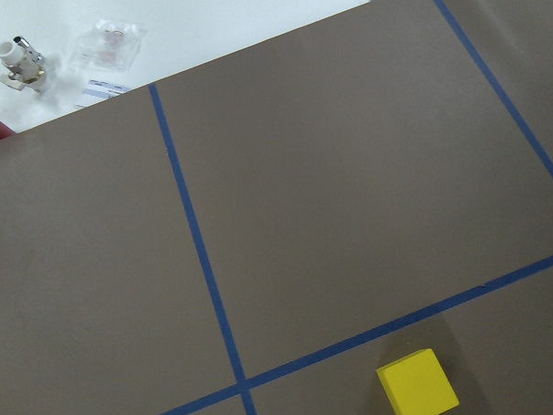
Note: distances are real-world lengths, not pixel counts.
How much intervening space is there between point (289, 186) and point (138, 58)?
0.373m

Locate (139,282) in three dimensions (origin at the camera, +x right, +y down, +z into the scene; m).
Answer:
(-0.156, 0.085, 0.483)

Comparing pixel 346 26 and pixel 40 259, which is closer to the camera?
pixel 40 259

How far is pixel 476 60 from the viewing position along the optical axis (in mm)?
532

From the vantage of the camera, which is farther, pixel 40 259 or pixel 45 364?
pixel 40 259

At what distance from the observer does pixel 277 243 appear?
481 mm

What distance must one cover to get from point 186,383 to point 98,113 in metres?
0.363

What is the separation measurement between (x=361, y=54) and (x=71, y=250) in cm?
43.8

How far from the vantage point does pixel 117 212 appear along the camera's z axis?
1.689 feet

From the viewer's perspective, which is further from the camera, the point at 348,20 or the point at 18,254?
the point at 348,20

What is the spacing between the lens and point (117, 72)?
685 mm

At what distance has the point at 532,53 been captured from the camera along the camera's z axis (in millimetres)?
526

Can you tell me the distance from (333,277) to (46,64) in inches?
23.77

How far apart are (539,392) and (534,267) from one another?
0.403 feet

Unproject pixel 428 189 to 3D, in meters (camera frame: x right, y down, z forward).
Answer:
(0.174, -0.021, 0.483)

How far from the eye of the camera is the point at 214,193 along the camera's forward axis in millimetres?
509

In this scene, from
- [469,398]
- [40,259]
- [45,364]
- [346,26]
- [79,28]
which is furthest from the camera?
[79,28]

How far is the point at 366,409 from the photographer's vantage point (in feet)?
1.363

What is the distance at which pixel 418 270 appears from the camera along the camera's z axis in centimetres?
45.4

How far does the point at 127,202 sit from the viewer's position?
20.40 inches

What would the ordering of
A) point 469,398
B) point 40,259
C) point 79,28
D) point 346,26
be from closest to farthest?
point 469,398 → point 40,259 → point 346,26 → point 79,28

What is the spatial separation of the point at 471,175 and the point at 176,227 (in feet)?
1.140

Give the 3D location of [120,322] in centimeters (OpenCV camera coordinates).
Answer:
(-17.3, 12.7, 47.0)
